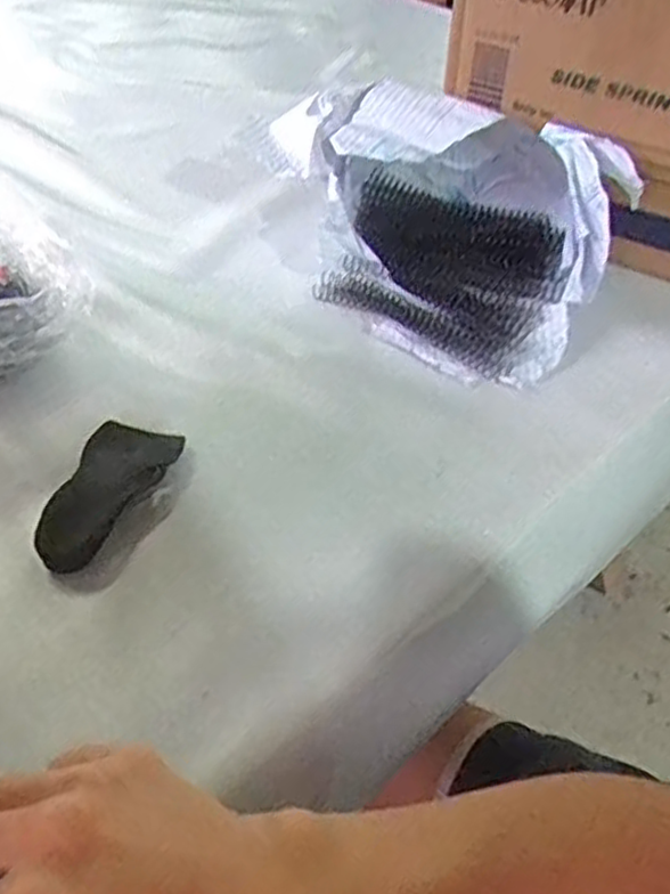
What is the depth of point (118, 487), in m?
0.50
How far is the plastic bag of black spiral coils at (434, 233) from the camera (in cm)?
62.3
